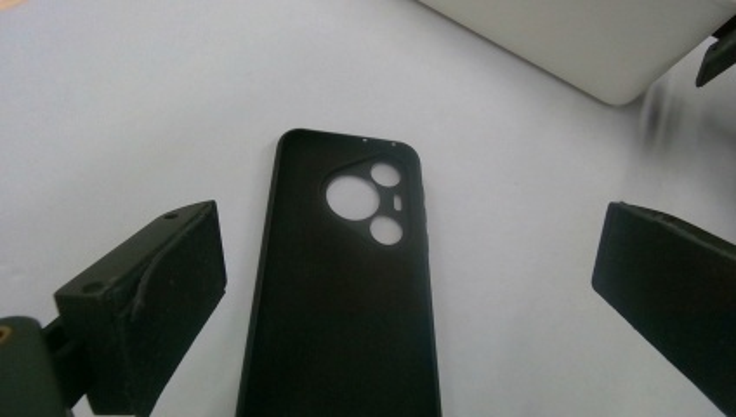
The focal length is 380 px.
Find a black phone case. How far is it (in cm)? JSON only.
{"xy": [341, 358], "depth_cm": 15.8}
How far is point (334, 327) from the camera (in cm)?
16.5
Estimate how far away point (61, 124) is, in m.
0.190
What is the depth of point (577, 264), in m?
0.214
